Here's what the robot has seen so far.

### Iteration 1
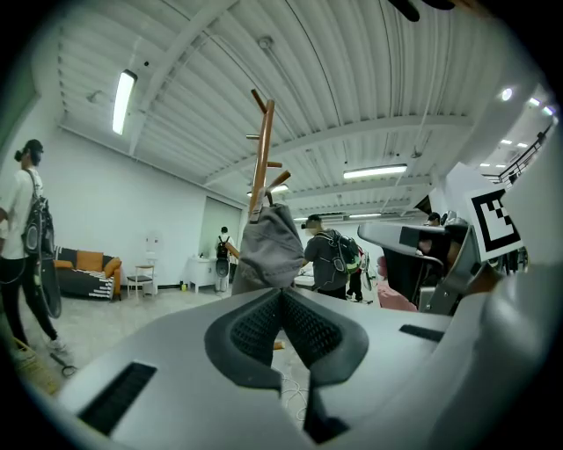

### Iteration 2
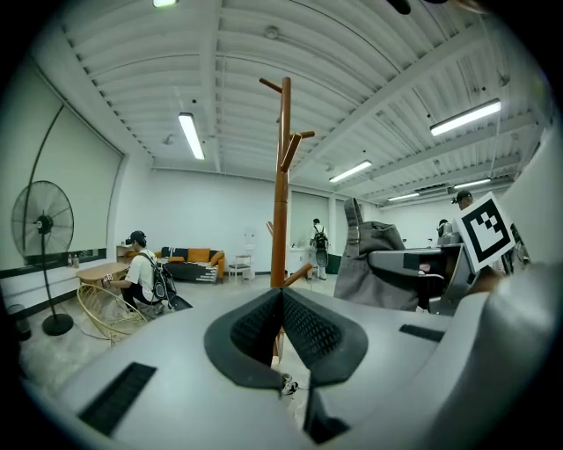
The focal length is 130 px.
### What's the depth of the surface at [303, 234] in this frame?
Approximately 493 cm.

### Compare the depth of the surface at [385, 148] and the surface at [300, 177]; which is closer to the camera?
The surface at [385, 148].

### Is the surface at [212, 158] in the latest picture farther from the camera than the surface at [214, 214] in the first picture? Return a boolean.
False

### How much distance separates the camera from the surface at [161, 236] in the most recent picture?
Approximately 318 cm.

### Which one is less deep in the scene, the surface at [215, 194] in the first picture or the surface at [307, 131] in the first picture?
The surface at [307, 131] in the first picture.

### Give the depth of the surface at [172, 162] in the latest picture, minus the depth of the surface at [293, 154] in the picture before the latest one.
49 cm.

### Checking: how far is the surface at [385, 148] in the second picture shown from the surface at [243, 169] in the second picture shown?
Approximately 403 cm.

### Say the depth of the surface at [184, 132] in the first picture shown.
Approximately 201 cm.

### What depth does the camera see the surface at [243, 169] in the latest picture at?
Approximately 402 cm.

